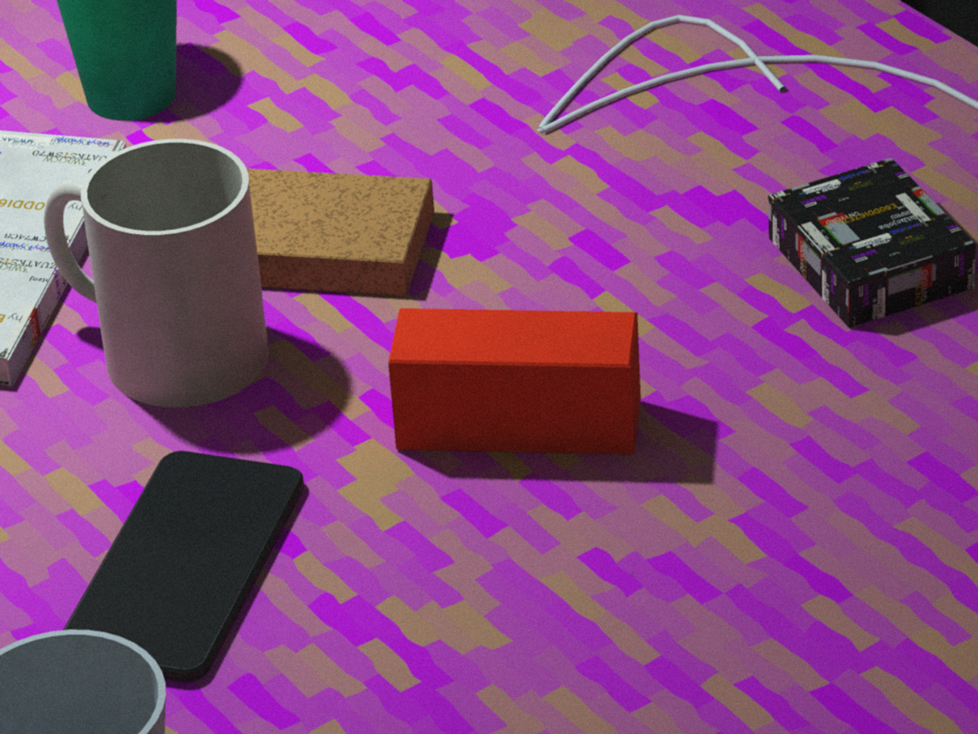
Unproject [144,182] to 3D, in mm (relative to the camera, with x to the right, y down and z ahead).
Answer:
(-172, -92, 1829)

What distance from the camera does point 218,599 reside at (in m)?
1.689

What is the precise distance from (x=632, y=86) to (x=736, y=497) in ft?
1.175

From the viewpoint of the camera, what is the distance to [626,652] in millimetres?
1657

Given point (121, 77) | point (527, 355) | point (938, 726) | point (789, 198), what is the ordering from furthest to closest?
point (121, 77)
point (789, 198)
point (527, 355)
point (938, 726)

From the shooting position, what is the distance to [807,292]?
186.6 centimetres

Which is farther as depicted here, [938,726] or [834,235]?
[834,235]

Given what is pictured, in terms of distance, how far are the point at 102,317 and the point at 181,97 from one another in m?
0.263

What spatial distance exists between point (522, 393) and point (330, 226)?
196 mm

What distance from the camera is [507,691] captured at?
1.640m

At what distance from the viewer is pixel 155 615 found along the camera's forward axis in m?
1.683

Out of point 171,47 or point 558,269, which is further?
point 171,47

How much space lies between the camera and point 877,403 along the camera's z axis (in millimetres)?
1791

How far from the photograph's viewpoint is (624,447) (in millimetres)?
1765

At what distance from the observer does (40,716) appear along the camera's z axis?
5.077 ft

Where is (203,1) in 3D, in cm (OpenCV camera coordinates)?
(-16.6, -21.3, 212.5)

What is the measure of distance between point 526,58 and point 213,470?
39.9cm
